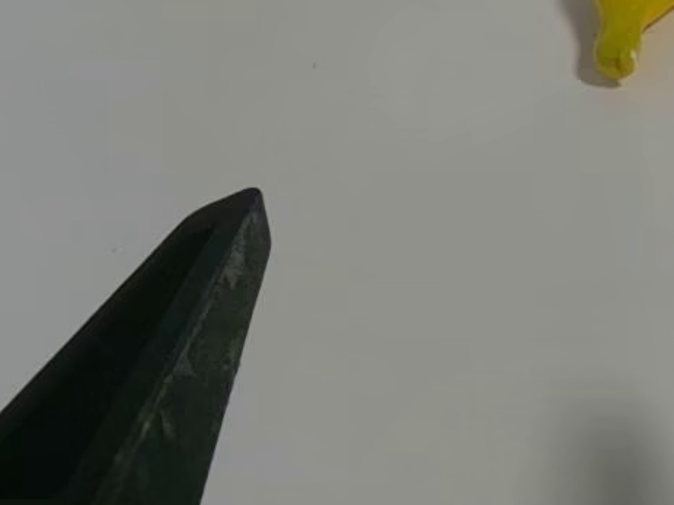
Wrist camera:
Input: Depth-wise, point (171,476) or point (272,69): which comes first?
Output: point (171,476)
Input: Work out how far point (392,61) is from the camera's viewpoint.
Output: 13.8 inches
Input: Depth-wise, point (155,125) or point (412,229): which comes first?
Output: point (412,229)
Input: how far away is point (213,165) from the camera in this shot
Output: 12.9 inches
